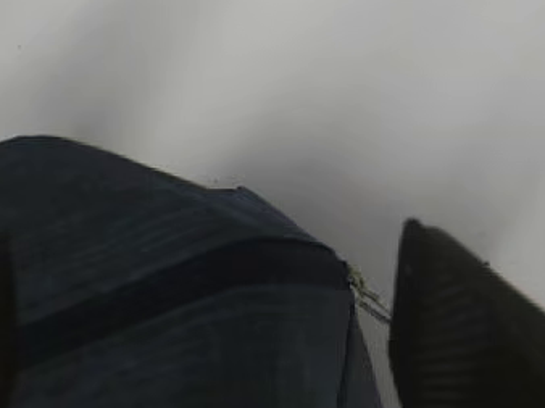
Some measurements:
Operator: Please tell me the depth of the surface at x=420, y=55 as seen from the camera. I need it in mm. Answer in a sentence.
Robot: Measured from the camera, the surface at x=420, y=55 is 351 mm away.
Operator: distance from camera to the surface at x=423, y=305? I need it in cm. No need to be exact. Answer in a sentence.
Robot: In camera coordinates, the surface at x=423, y=305 has a depth of 11 cm.
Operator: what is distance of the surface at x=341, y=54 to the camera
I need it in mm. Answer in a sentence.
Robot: The distance from the camera to the surface at x=341, y=54 is 362 mm.
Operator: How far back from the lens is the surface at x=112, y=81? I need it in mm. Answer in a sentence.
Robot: The depth of the surface at x=112, y=81 is 392 mm.
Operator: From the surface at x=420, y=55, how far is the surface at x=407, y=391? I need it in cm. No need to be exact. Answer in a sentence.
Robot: The surface at x=420, y=55 and the surface at x=407, y=391 are 25 cm apart.
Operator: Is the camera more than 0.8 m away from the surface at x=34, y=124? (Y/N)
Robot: N
